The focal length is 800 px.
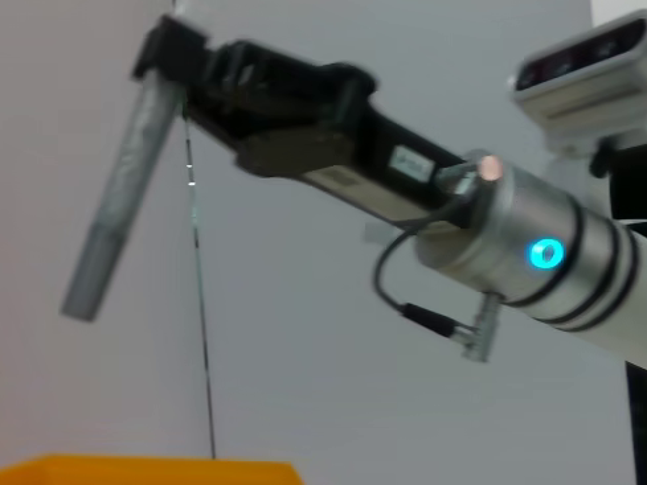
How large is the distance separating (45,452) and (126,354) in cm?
12.2

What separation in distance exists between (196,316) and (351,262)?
17.3 centimetres

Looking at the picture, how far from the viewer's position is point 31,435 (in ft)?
1.981

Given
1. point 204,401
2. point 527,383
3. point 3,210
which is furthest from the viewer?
point 204,401

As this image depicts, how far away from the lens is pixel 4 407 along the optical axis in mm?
584

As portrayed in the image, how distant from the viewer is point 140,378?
2.385 feet

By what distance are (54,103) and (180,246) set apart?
0.649ft

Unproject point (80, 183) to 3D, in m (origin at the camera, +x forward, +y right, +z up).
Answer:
(0.681, -0.206, 0.050)

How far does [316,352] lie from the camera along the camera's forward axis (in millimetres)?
778

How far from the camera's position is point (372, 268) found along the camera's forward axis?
76.0 cm

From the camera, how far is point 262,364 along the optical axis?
79.8cm

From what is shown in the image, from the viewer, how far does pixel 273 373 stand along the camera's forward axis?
794 millimetres

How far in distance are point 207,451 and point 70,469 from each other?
1.083 ft

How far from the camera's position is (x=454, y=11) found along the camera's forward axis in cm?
73.8

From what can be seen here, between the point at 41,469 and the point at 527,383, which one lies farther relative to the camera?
the point at 527,383

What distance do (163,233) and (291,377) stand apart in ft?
0.619

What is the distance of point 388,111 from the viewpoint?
0.758m

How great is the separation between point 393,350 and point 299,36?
316 millimetres

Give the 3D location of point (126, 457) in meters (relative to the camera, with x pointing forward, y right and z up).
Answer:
(0.473, -0.117, -0.128)

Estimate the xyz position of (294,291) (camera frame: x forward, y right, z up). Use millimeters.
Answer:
(786, -29, -48)

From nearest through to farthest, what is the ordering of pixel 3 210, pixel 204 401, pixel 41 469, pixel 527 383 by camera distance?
pixel 41 469
pixel 3 210
pixel 527 383
pixel 204 401

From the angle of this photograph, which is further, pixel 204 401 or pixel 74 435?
pixel 204 401

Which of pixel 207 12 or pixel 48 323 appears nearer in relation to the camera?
pixel 48 323
